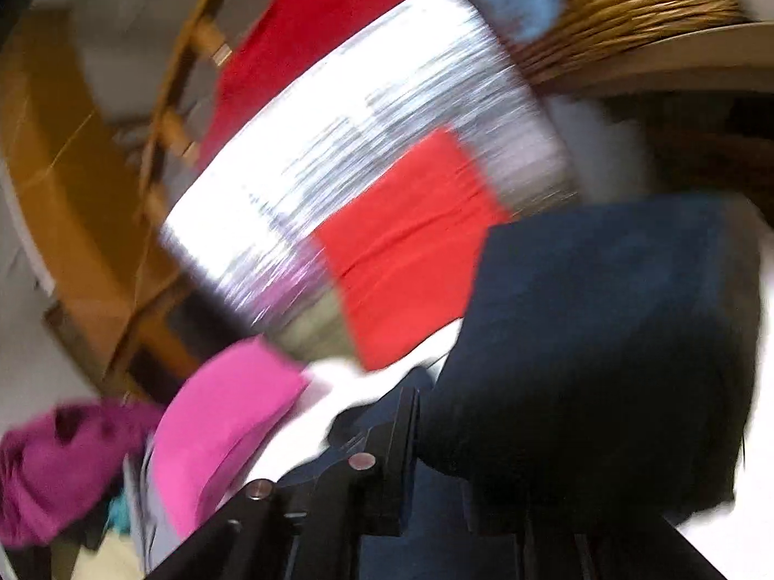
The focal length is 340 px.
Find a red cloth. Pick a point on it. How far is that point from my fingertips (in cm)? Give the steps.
Where the fingertips would meet: pixel (433, 399), depth: about 12.9 cm
Red cloth: pixel (403, 249), depth: about 68.1 cm
Ahead = object depth - fingertip depth = 68.1 - 12.9 = 55.2 cm
Right of the fingertips: about -5.6 cm
Down from the fingertips: about -15.1 cm
Straight-line distance = sqrt(ahead^2 + right^2 + down^2) = sqrt(55.2^2 + (-5.6)^2 + (-15.1)^2) = 57.5 cm
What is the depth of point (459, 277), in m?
0.620
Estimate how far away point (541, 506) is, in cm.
6.1
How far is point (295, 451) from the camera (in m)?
0.477
